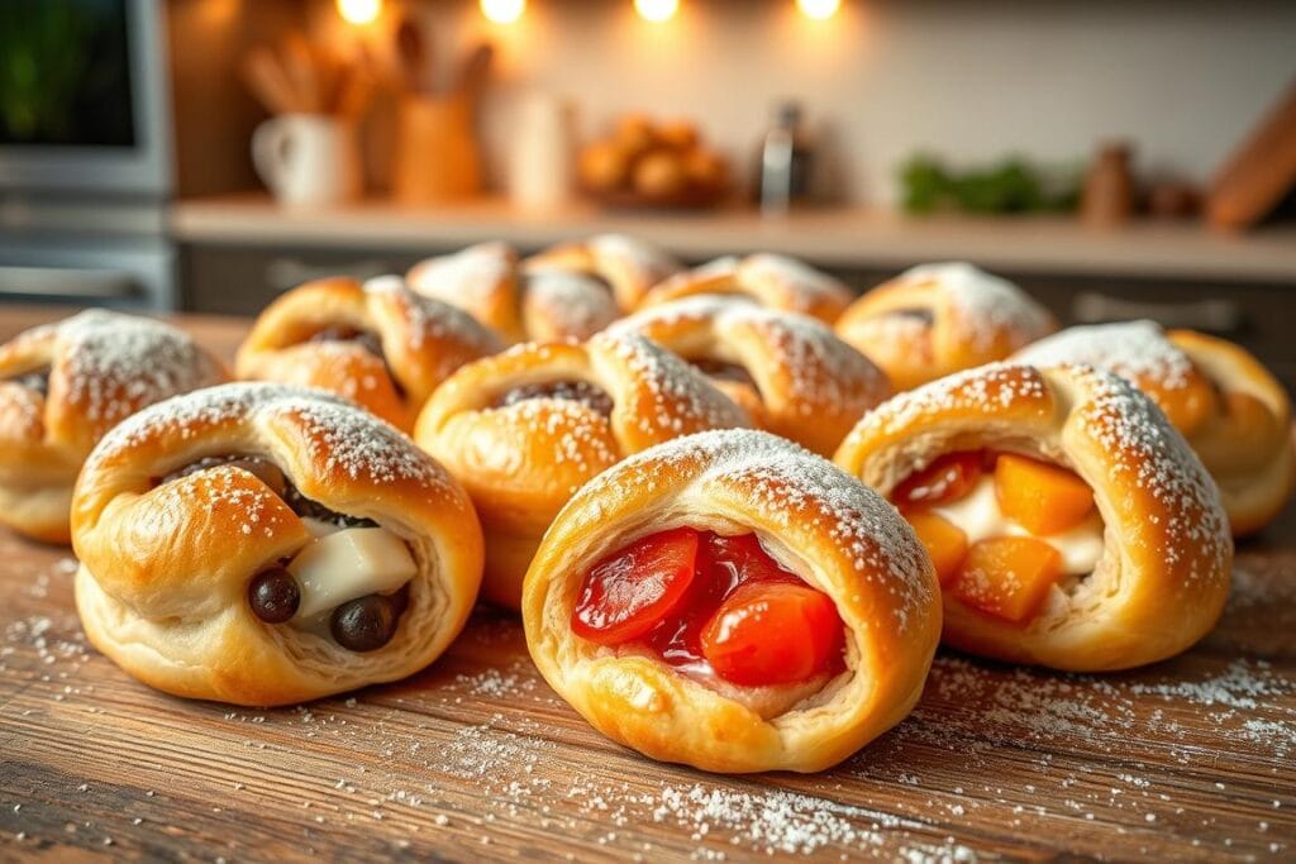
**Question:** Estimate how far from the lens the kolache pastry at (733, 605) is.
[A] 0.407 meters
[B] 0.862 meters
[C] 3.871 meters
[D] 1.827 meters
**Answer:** [A]

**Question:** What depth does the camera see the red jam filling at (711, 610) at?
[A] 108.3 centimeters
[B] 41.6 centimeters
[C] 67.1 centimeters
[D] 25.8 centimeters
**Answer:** [B]

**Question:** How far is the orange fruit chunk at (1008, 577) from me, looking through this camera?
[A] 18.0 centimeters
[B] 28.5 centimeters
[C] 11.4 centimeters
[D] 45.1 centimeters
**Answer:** [D]

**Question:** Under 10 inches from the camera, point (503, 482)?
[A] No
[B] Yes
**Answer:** [A]

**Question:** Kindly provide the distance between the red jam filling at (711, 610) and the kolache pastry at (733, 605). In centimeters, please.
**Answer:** 1.0 centimeters

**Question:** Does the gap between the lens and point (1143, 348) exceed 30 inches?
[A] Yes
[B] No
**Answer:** [B]

